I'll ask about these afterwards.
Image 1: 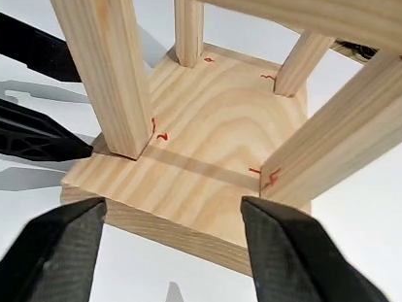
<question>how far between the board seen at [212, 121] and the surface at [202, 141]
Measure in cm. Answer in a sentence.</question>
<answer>The distance separating the board seen at [212, 121] and the surface at [202, 141] is roughly 2.7 cm.</answer>
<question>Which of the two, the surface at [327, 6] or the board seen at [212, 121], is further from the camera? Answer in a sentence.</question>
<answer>Given the surface at [327, 6] and the board seen at [212, 121], the farther one from the lens is the board seen at [212, 121].</answer>
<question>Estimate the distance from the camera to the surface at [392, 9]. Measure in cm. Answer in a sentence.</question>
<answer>The scene depth at the surface at [392, 9] is 9.2 cm.</answer>
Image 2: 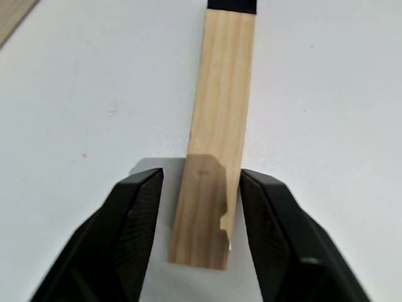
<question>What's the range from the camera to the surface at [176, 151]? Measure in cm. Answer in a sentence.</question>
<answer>The camera is separated from the surface at [176, 151] by 11.0 cm.</answer>
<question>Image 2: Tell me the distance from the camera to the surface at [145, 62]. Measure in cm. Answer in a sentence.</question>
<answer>Looking through the camera, the surface at [145, 62] is about 11.6 cm away.</answer>
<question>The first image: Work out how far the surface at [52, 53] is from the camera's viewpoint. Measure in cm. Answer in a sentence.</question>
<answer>The surface at [52, 53] appears at a camera distance of 21.1 cm.</answer>
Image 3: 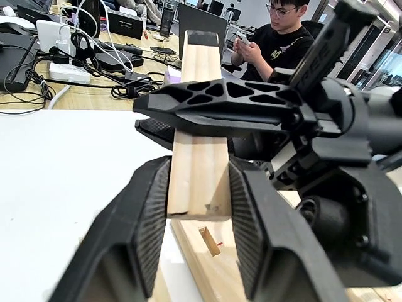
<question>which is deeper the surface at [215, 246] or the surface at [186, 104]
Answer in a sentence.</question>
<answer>Of the pair the surface at [215, 246] and the surface at [186, 104], the one farther out is the surface at [215, 246].</answer>
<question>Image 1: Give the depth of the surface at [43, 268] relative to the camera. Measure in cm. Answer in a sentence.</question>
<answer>The scene depth at the surface at [43, 268] is 5.6 cm.</answer>
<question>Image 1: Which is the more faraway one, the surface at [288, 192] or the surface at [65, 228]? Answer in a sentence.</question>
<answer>Of the two, the surface at [288, 192] and the surface at [65, 228], the farther is the surface at [288, 192].</answer>
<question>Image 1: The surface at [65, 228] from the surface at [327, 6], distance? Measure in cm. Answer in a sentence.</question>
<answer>The Euclidean distance from the surface at [65, 228] to the surface at [327, 6] measures 9.5 cm.</answer>
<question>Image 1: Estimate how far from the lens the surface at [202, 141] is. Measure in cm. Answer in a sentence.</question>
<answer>Measured from the camera, the surface at [202, 141] is 20.5 cm away.</answer>
